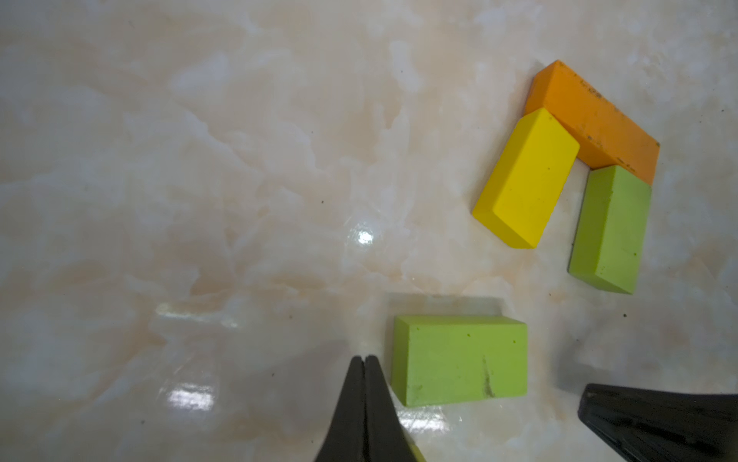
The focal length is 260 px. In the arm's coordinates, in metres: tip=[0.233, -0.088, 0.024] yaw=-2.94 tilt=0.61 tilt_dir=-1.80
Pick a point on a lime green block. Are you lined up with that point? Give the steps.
Lime green block: at (611, 230)
Where the gripper would land if lowered vertically: (355, 355)
Error right in the picture ≈ 0.134 m
Error up in the picture ≈ 0.050 m
Picture right, in the arm's axes = (cos(yaw), sin(yaw)) = (cos(-2.94), sin(-2.94)) = (-0.980, -0.200)
Picture up, in the arm's axes = (-sin(yaw), cos(yaw)) = (0.200, -0.980)
Move = error right × picture right + error up × picture up = 0.134 × (-0.980, -0.200) + 0.050 × (0.200, -0.980) = (-0.121, -0.076) m
Goal = tip + move = (0.233, -0.088) + (-0.121, -0.076) = (0.112, -0.164) m
Distance to move = √((-0.121)² + (-0.076)²) = 0.143 m
Lined up (within 0.02 m)? 0.143 ≥ 0.02, so no
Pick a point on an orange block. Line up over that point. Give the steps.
Orange block: at (613, 141)
Where the gripper would land if lowered vertically: (355, 355)
Error right in the picture ≈ 0.141 m
Error up in the picture ≈ 0.096 m
Picture right, in the arm's axes = (cos(yaw), sin(yaw)) = (cos(-2.94), sin(-2.94)) = (-0.980, -0.200)
Picture up, in the arm's axes = (-sin(yaw), cos(yaw)) = (0.200, -0.980)
Move = error right × picture right + error up × picture up = 0.141 × (-0.980, -0.200) + 0.096 × (0.200, -0.980) = (-0.119, -0.122) m
Goal = tip + move = (0.233, -0.088) + (-0.119, -0.122) = (0.114, -0.210) m
Distance to move = √((-0.119)² + (-0.122)²) = 0.170 m
Already lined up (within 0.02 m)? 0.170 ≥ 0.02, so no
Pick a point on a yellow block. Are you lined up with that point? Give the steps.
Yellow block: at (521, 193)
Where the gripper would land if lowered vertically: (355, 355)
Error right in the picture ≈ 0.075 m
Error up in the picture ≈ 0.066 m
Picture right, in the arm's axes = (cos(yaw), sin(yaw)) = (cos(-2.94), sin(-2.94)) = (-0.980, -0.200)
Picture up, in the arm's axes = (-sin(yaw), cos(yaw)) = (0.200, -0.980)
Move = error right × picture right + error up × picture up = 0.075 × (-0.980, -0.200) + 0.066 × (0.200, -0.980) = (-0.060, -0.080) m
Goal = tip + move = (0.233, -0.088) + (-0.060, -0.080) = (0.173, -0.168) m
Distance to move = √((-0.060)² + (-0.080)²) = 0.100 m
Lined up (within 0.02 m)? 0.100 ≥ 0.02, so no
